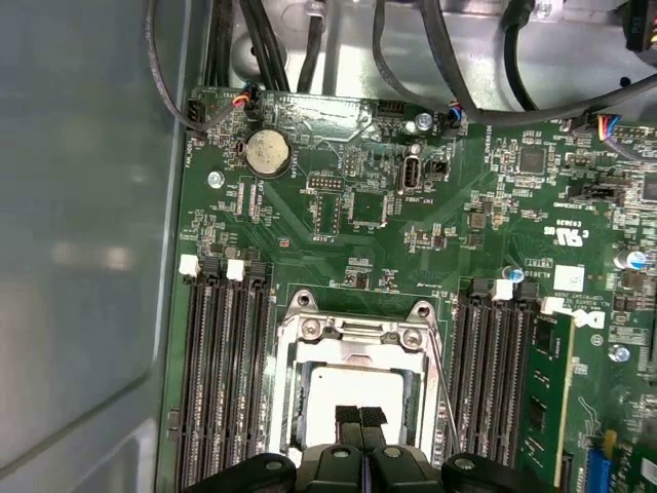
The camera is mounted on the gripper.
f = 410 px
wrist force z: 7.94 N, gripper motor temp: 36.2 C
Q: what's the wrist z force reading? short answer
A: 7.94 N
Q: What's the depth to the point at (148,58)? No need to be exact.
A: 154 millimeters
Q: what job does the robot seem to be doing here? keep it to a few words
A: working on a server's CPU
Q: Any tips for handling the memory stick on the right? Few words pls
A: hold by edges, avoid contacts
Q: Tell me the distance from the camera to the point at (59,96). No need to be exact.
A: 109 millimeters
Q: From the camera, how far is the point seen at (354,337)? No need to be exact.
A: 184 millimeters
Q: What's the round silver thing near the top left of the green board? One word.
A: battery
